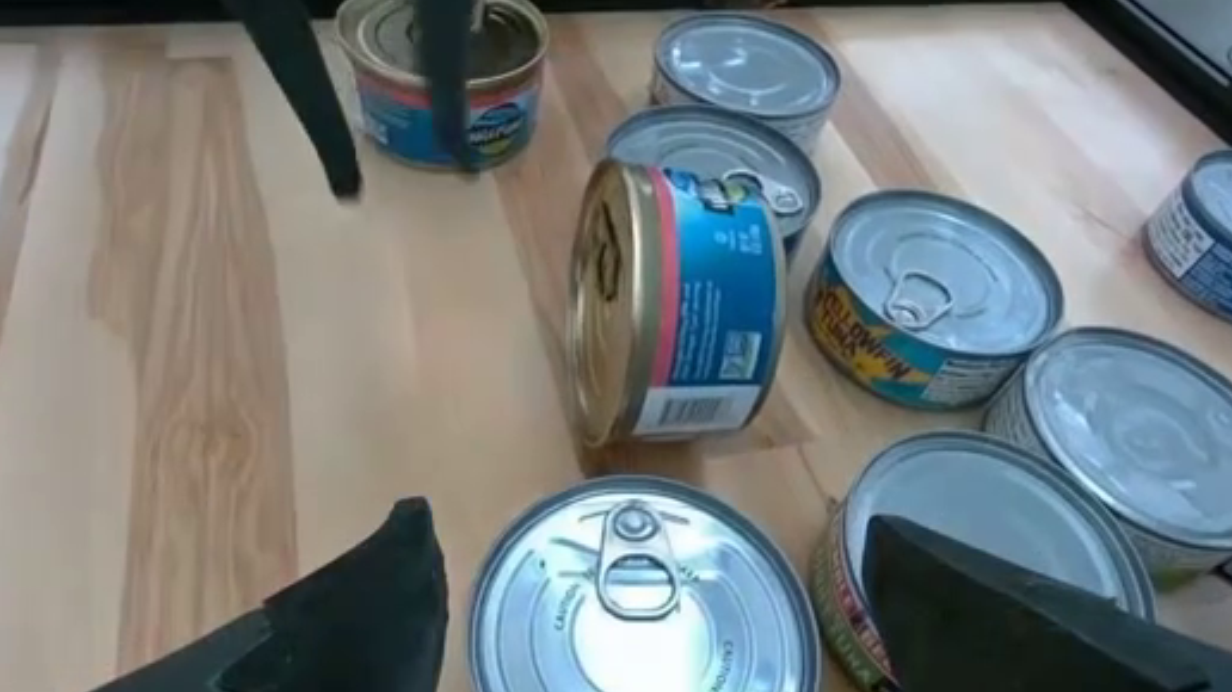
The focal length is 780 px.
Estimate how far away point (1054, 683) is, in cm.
7.1
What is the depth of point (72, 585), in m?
0.21
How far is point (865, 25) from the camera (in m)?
0.46
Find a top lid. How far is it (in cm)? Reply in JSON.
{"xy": [937, 263], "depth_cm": 28.7}
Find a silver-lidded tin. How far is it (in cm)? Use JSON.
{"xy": [1118, 406], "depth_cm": 25.4}
